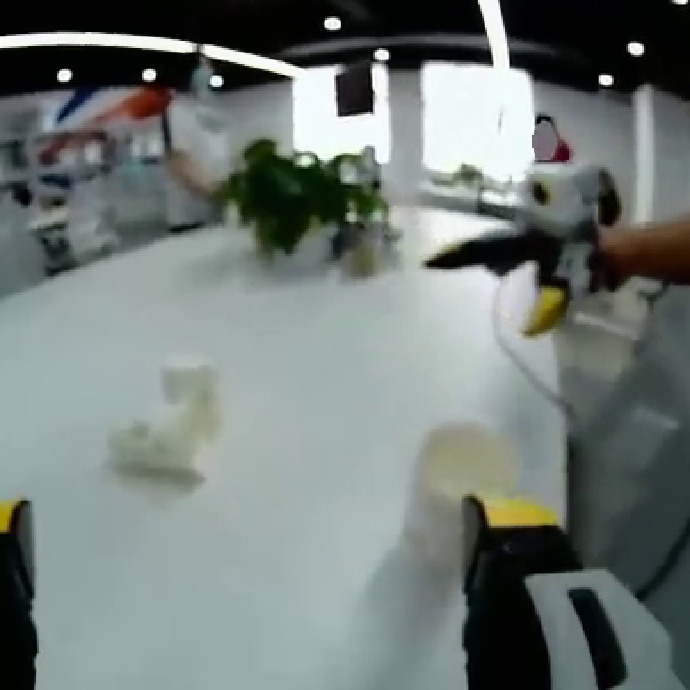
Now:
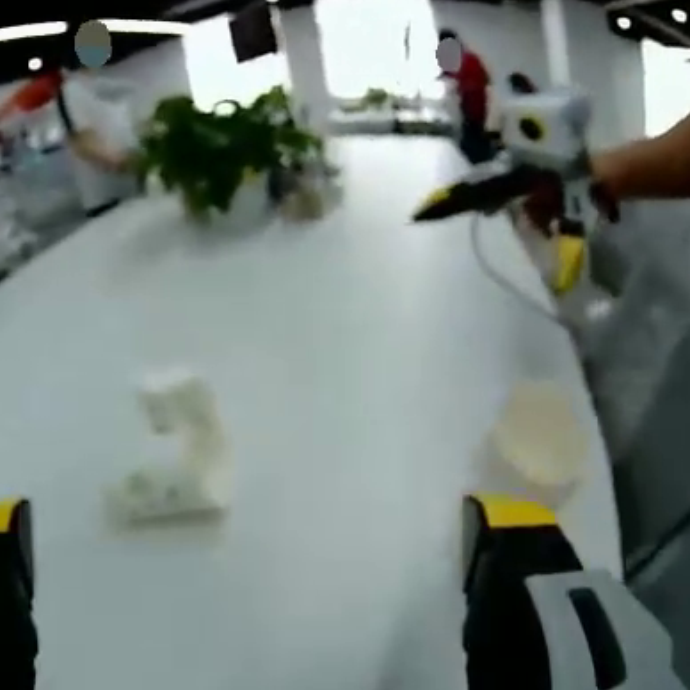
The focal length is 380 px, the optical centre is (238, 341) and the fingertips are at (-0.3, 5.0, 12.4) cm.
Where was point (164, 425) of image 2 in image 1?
[174, 397]
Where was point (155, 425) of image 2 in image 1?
[167, 396]
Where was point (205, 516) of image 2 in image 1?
[187, 479]
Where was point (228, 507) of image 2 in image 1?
[207, 477]
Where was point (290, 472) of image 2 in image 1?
[268, 463]
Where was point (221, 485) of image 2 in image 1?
[206, 457]
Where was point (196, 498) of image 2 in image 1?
[182, 458]
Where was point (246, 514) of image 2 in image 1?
[222, 487]
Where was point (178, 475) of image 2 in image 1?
[173, 433]
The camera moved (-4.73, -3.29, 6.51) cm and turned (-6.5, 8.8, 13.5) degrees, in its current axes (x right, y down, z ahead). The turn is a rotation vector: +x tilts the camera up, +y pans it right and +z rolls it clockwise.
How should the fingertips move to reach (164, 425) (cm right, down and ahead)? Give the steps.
Same point in image 1: (174, 397)
Lens distortion: small
With the camera's turn undone = (174, 397) rotated by (6.5, -8.8, -13.5) degrees = (124, 376)
Parallax in y = 376 - 425 = -49 px
Pixels from centre = 376 - 341 = 35 px
Depth = (focal length × move down - pixels from centre × move ahead) / parallax = (380 × (-3.29) - 35 × 6.51) / (-49) = (-1250.2 - 227.85) / (-49) = -1478.05 / (-49) = 30.2 cm
Right of the camera ≈ -6.0 cm
Down from the camera ≈ 6.9 cm
Offset = (right, down, depth) - fingertips = (-6.0, 6.9, 30.2) - (-0.3, 5.0, 12.4) = (-5.7, 1.9, 17.8) cm
Between the fingers? no
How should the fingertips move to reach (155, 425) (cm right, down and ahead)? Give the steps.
Same point in image 1: (167, 396)
Lens distortion: small
With the camera's turn undone = (167, 396) rotated by (6.5, -8.8, -13.5) degrees = (117, 376)
Parallax in y = 376 - 425 = -49 px
Pixels from centre = 376 - 341 = 35 px
Depth = (focal length × move down - pixels from centre × move ahead) / parallax = (380 × (-3.29) - 35 × 6.51) / (-49) = (-1250.2 - 227.85) / (-49) = -1478.05 / (-49) = 30.2 cm
Right of the camera ≈ -6.8 cm
Down from the camera ≈ 6.9 cm
Offset = (right, down, depth) - fingertips = (-6.8, 6.9, 30.2) - (-0.3, 5.0, 12.4) = (-6.5, 1.9, 17.8) cm
Between the fingers? no
